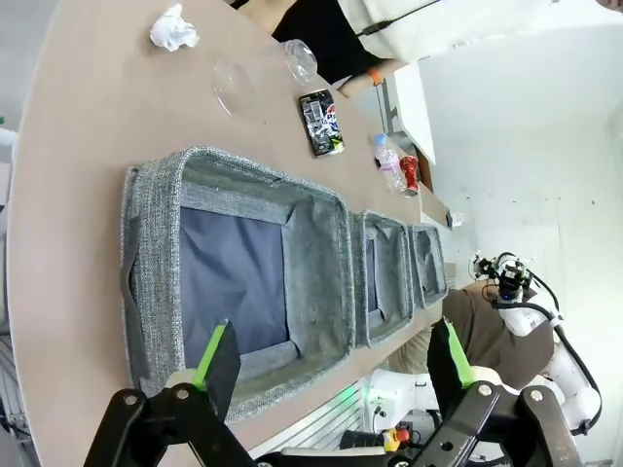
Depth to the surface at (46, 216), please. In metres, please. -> 0.219 metres
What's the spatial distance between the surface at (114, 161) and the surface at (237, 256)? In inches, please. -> 7.0 inches
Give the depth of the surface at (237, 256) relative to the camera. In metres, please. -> 0.401 metres
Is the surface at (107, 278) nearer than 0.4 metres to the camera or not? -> yes
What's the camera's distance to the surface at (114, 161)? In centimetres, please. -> 27.8 centimetres
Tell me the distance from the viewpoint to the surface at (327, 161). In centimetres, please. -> 63.9 centimetres
